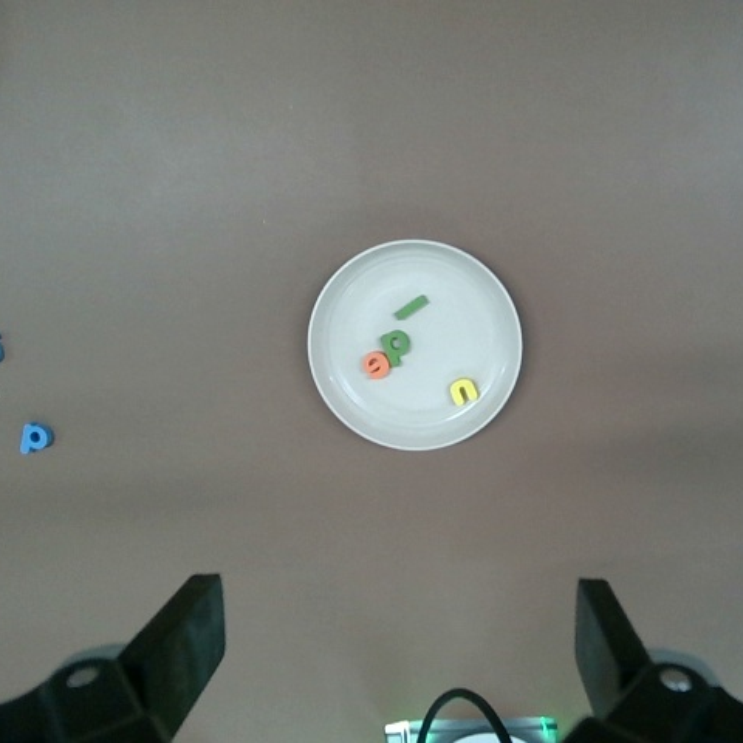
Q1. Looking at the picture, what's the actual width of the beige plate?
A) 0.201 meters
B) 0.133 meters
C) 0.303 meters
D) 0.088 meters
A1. A

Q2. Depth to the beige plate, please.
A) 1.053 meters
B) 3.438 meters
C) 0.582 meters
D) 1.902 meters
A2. C

